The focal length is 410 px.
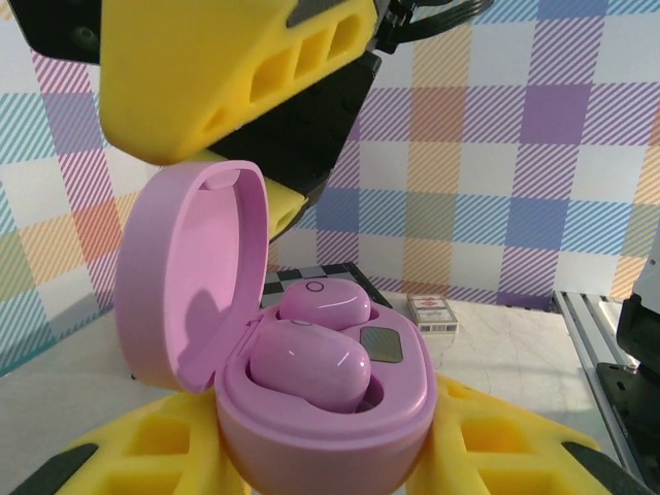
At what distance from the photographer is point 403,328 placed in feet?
0.297

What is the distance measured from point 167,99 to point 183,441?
0.193 ft

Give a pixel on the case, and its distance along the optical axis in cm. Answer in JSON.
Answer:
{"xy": [309, 423], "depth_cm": 6.0}

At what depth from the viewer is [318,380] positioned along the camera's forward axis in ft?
0.213

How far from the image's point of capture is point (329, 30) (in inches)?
3.31

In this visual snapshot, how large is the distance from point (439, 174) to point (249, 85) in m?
0.671

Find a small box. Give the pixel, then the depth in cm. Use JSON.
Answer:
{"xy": [431, 311], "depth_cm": 61.1}

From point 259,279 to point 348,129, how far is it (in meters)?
0.077

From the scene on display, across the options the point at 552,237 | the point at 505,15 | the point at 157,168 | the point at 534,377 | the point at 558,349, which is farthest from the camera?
the point at 157,168

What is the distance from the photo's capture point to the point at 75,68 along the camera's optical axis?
2.025 ft

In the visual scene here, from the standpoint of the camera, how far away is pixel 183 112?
2.78 inches

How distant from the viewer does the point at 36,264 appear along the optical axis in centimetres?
58.7

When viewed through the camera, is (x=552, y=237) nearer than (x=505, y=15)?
No

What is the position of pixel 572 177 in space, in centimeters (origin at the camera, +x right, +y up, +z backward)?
(39.6, 11.3, -63.9)

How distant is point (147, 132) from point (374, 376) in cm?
5.9

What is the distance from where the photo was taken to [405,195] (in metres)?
0.733

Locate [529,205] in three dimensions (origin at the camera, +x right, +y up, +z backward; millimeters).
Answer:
(344, 72, -674)

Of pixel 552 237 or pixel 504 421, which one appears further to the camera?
pixel 552 237

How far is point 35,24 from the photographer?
0.472ft
